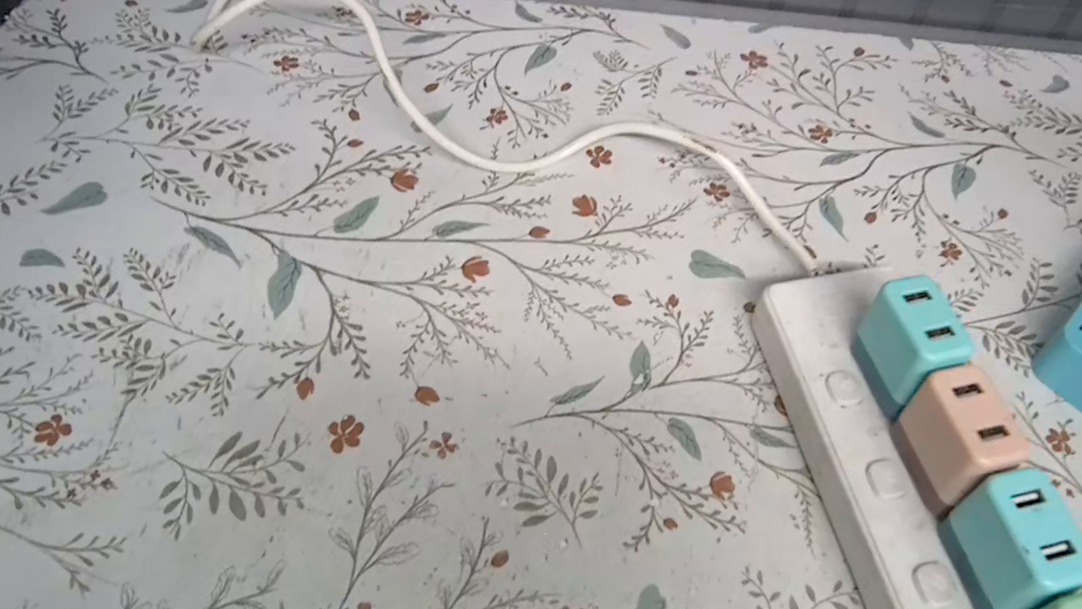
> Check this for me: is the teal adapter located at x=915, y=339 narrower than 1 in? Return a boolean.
False
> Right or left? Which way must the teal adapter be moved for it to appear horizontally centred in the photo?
Left.
